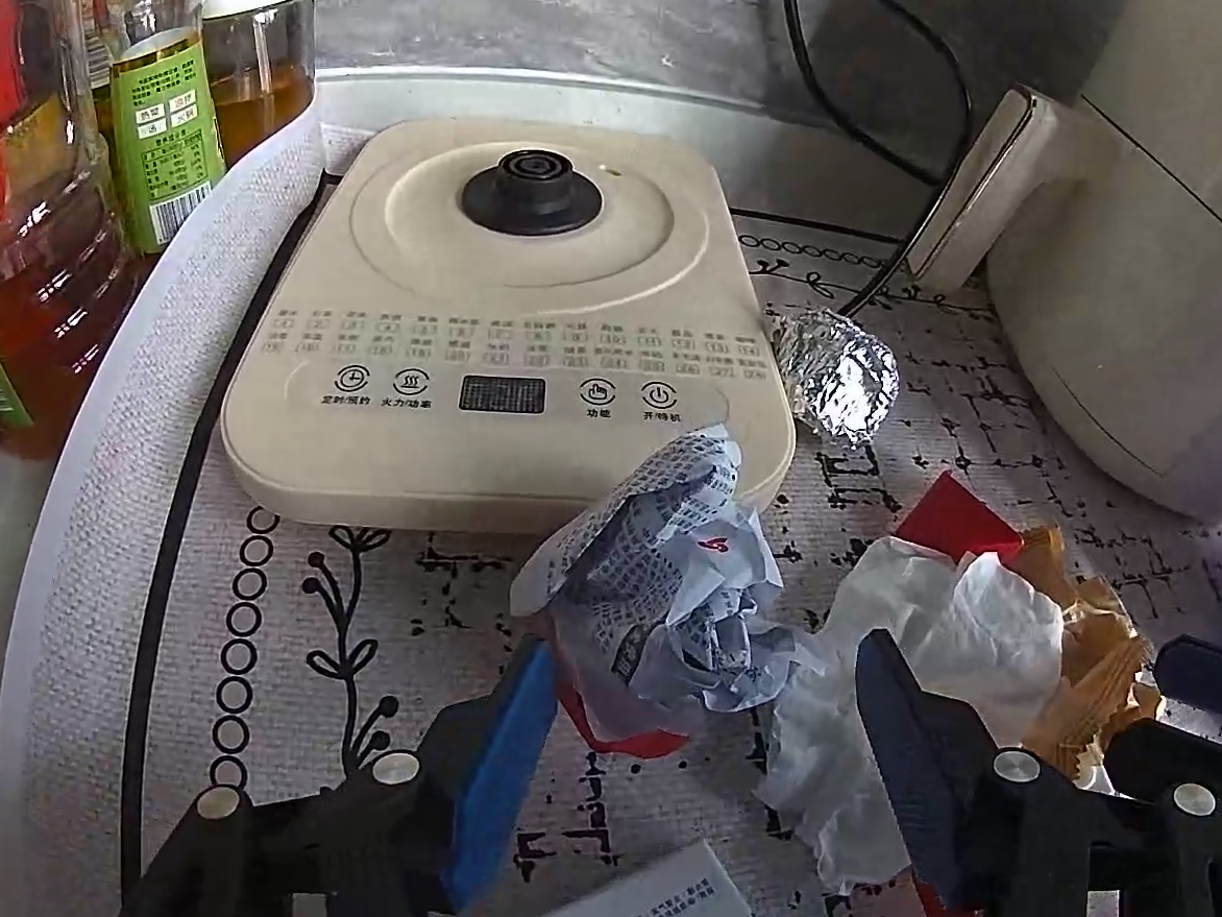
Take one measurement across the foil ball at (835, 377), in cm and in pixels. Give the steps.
Real size ≈ 4.7 cm
Edges: (771, 335), (888, 412)
Size in the image = √((888 − 771)² + (412 − 335)²) = 140 px
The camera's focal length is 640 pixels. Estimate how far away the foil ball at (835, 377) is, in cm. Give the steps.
Distance = focal length × real size / size in the image = 640 × 4.7 / 140 = 21.5 cm
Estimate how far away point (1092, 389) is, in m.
0.248
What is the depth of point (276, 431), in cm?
14.4
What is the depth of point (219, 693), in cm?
12.6
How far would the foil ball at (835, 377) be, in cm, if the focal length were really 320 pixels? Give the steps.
Distance = focal length × real size / size in the image = 320 × 4.7 / 140 = 10.7 cm
